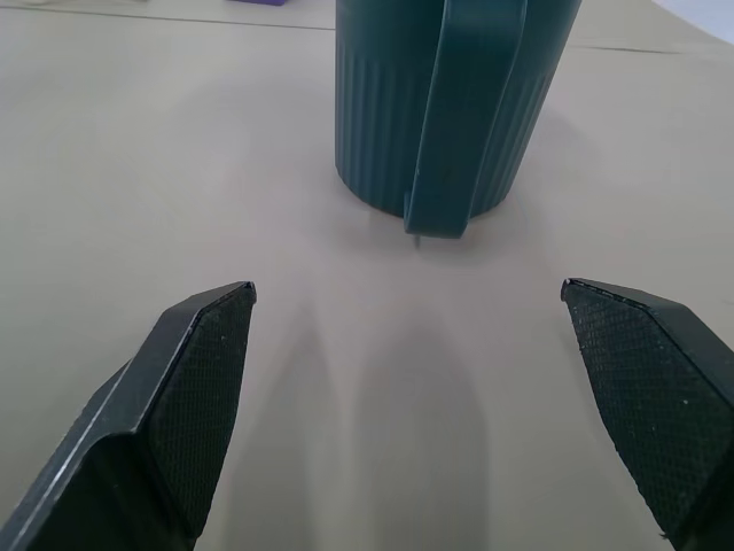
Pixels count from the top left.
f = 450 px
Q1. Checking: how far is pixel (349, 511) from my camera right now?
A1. Roughly 0.103 metres

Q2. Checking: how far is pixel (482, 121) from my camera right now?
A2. Roughly 0.116 metres

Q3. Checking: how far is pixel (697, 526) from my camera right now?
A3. Roughly 0.062 metres

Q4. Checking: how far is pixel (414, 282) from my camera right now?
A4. Roughly 0.152 metres

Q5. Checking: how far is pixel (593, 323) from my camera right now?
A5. Roughly 0.090 metres

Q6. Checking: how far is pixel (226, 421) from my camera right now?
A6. Roughly 0.079 metres

